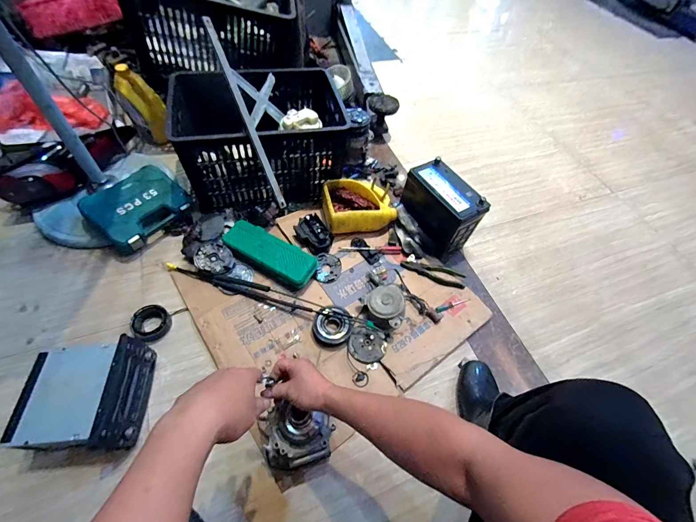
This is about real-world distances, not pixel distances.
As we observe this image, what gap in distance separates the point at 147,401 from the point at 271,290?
0.370 m

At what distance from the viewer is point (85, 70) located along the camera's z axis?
3.982ft

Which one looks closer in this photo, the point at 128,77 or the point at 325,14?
the point at 128,77

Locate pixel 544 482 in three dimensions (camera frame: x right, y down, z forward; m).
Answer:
(0.183, 0.206, 0.290)

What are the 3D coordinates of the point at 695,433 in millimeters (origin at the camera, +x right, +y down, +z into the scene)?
(977, 484, 876)

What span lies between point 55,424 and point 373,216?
2.817 feet

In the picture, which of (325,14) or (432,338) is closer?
(432,338)

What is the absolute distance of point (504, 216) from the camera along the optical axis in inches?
49.80

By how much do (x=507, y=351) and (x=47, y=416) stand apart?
1.053 meters

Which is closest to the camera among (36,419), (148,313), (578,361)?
(36,419)

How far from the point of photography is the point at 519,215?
4.115 ft

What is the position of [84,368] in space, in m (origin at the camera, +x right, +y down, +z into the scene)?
(-0.525, 0.214, 0.620)

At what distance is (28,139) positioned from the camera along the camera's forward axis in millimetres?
1031

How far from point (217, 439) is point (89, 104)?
1278 mm

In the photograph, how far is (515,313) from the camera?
95.6 centimetres

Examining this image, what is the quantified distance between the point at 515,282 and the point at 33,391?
4.049 ft

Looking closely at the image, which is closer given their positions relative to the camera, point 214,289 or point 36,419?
point 36,419

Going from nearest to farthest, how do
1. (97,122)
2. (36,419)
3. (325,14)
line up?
(36,419) < (97,122) < (325,14)

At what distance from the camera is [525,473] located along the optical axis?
0.302m

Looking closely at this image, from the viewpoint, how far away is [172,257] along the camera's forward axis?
928 millimetres

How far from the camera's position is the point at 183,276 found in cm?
89.1

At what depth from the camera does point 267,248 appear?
893 mm

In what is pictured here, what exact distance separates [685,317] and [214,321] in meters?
1.473
